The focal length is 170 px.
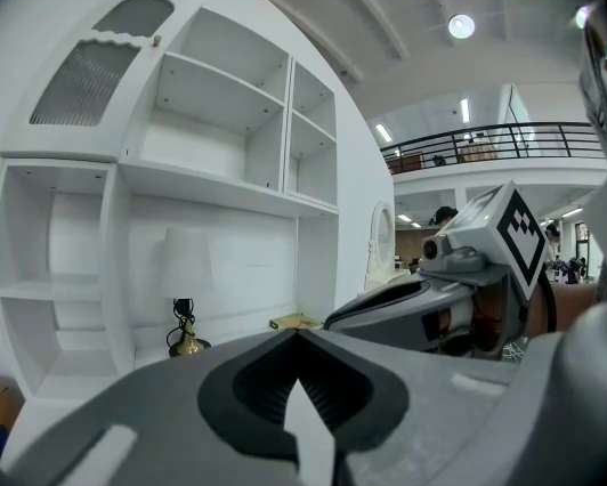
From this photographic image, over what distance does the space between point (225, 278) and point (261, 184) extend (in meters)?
0.37

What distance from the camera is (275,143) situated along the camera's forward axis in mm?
498

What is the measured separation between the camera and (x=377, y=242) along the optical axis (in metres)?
1.51

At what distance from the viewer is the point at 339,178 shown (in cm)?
69.0

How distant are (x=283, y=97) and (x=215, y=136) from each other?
0.952 ft

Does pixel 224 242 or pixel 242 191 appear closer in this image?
pixel 242 191

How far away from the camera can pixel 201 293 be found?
383mm

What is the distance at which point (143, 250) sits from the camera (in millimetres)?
405

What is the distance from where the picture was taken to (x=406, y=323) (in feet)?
0.31

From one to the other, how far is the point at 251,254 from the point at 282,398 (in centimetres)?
63.5

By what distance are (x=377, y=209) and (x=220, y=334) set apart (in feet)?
5.17

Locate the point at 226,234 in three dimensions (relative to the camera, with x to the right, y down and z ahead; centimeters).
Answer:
(-28.8, -3.3, 60.8)

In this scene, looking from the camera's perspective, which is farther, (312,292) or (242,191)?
(312,292)

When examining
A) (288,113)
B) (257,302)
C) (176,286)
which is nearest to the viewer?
(176,286)

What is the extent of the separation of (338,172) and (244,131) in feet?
1.37

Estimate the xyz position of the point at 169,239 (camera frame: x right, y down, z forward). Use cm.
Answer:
(-33.0, -1.1, 35.7)

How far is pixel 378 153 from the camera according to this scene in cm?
174.1

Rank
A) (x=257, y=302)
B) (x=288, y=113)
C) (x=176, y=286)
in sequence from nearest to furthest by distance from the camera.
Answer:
(x=176, y=286)
(x=288, y=113)
(x=257, y=302)

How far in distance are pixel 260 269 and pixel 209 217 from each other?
0.30 metres

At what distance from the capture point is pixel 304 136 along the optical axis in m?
0.65

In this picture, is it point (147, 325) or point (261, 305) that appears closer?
point (147, 325)

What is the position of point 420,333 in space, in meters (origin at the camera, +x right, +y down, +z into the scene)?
(0.075, 0.057, 0.091)

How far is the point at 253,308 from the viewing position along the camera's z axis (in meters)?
0.69
